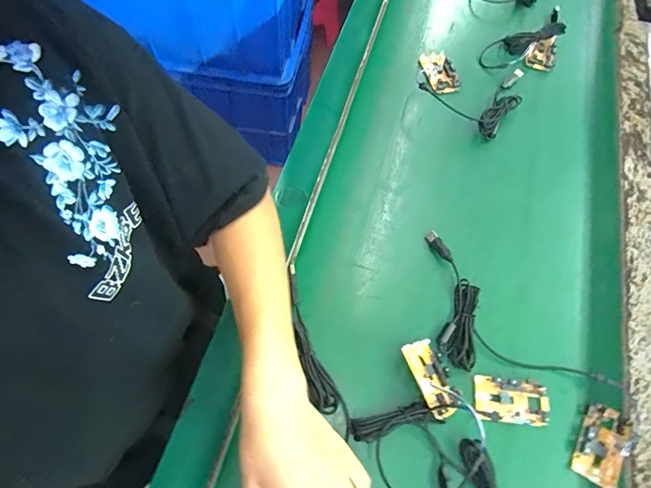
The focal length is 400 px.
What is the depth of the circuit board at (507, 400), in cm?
42.8
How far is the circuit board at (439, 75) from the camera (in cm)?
63.5
